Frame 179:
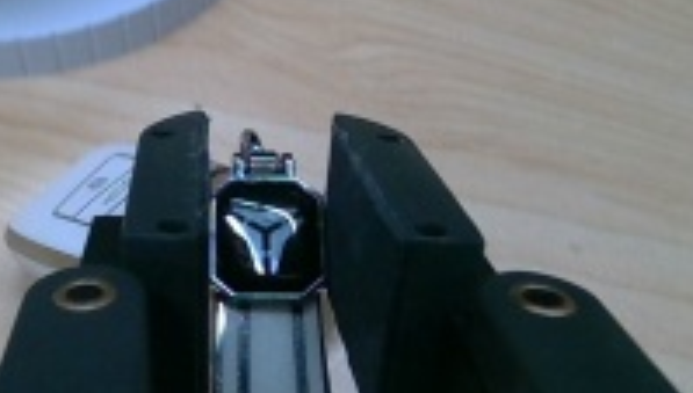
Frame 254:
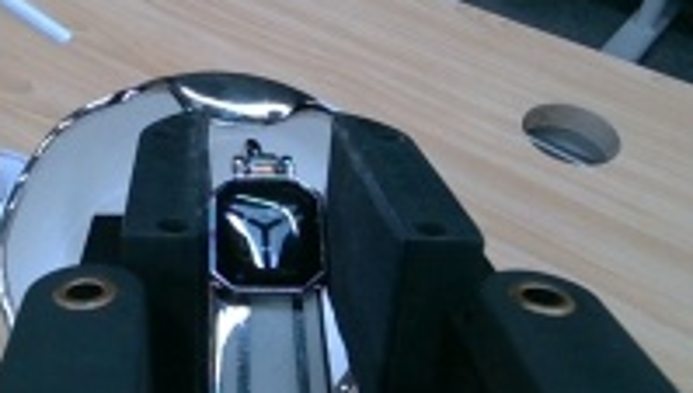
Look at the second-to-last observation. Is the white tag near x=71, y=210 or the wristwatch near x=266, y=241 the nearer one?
The nearer one is the wristwatch.
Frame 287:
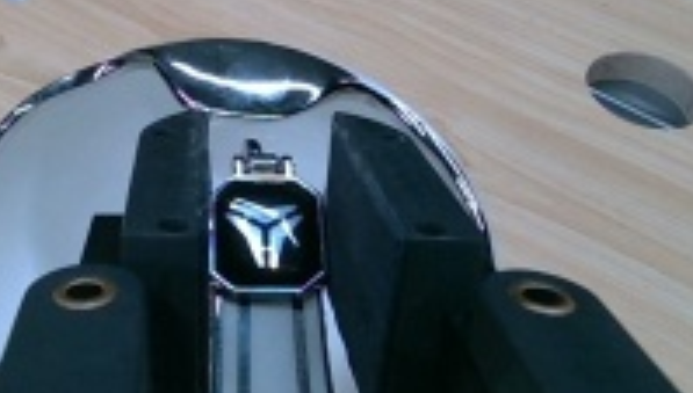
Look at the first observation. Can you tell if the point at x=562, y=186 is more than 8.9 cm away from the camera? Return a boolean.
True
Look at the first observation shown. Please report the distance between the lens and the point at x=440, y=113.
22.4 cm, roughly.
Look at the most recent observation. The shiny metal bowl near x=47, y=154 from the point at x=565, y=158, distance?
It's about 21.7 cm.
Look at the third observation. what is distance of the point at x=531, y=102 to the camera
35.0 cm from the camera.
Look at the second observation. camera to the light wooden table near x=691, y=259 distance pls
37.6 cm.
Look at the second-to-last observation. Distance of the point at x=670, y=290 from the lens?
Estimated at 36.1 cm.
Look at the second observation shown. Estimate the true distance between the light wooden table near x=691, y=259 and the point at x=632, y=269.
About 3.0 cm, straight-line.
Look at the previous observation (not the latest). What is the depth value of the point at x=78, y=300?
Around 7.0 cm.
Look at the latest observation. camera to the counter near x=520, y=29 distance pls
It's 38.2 cm away.
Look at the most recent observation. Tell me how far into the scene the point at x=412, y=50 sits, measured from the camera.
About 36.4 cm.
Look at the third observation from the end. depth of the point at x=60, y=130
20.0 cm from the camera.
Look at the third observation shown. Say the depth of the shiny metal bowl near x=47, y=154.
19.5 cm.
